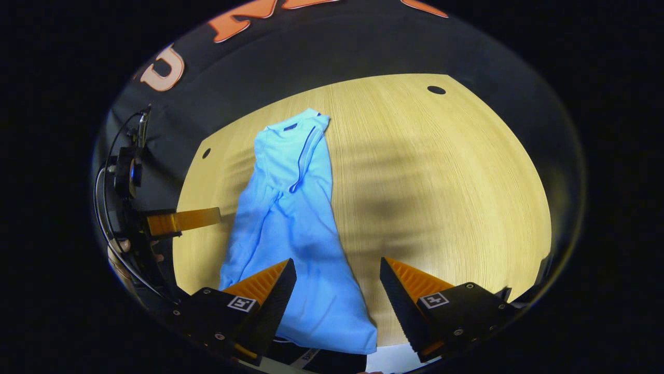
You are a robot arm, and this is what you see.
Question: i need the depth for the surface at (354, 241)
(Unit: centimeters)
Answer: 22.7

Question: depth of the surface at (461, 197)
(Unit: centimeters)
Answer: 19.8

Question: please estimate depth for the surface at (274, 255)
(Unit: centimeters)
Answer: 22.6

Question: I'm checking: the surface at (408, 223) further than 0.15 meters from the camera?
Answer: Yes.

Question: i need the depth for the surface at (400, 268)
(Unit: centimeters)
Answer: 11.3

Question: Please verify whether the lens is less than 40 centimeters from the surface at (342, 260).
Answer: Yes.

